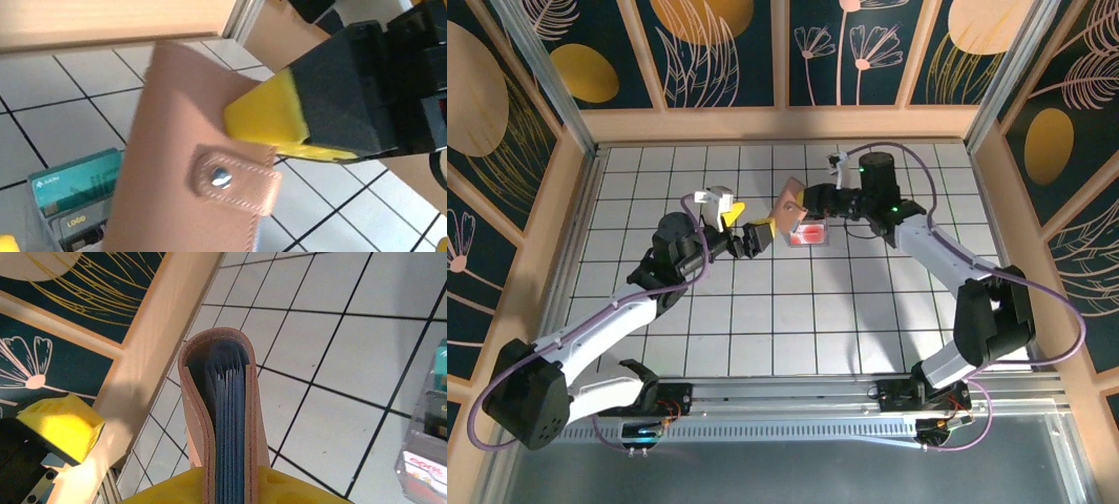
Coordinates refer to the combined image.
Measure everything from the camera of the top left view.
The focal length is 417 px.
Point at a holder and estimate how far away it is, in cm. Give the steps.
Location: (184, 219)
Edges: (124, 156), (277, 198)
Apparent size = sqrt((277 - 124)^2 + (198 - 156)^2) = 159 px
True size ≈ 7.2 cm
Distance = focal length * true size / apparent size = 417 * 7.2 / 159 = 18.9 cm
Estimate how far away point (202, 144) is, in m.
0.186
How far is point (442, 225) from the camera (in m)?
0.623
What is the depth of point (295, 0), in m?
0.249
